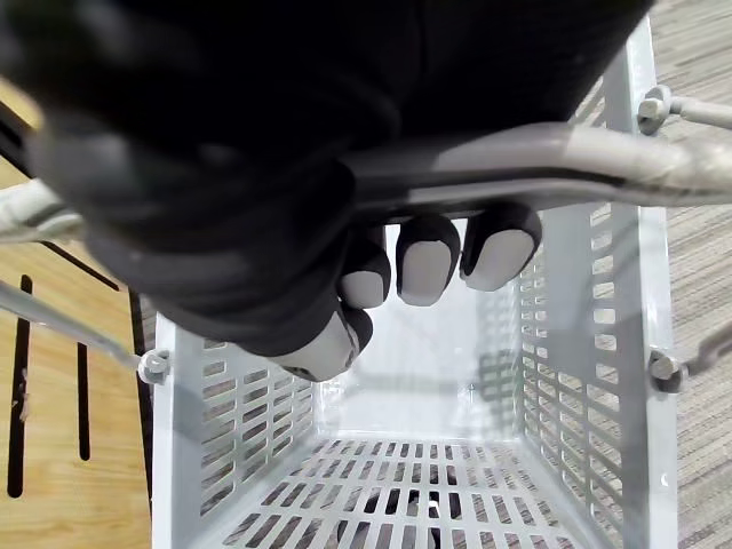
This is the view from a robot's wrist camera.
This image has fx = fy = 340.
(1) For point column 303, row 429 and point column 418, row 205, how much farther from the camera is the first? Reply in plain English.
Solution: The additional distance from the camera to point column 303, row 429, beyond point column 418, row 205, is 27.3cm.
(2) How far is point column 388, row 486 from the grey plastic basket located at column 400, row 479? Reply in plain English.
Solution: The actual distance between point column 388, row 486 and the grey plastic basket located at column 400, row 479 is close to 1.7cm.
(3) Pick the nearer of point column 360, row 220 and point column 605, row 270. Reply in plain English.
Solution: Between point column 605, row 270 and point column 360, row 220, the nearer to the camera turns out to be point column 360, row 220.
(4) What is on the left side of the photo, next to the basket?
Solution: A light wooden surface with black slots or stripes is next to the basket on the left.
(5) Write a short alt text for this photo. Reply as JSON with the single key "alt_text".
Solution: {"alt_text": "A black robotic hand with pale fingertips holding a grey bar above a slotted plastic basket"}
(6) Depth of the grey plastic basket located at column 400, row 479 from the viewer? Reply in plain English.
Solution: The depth at the grey plastic basket located at column 400, row 479 is 28.5cm.
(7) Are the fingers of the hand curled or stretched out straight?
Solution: The fingers are curled around a bar.
